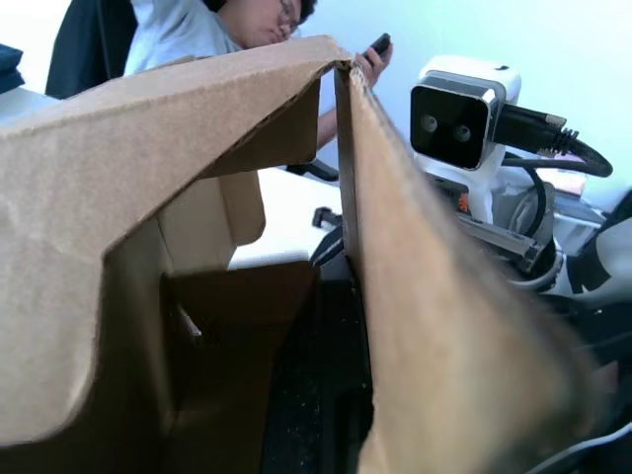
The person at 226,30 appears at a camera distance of 878mm.
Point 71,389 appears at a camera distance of 86mm.
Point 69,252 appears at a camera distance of 82mm.
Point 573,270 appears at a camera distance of 313mm.
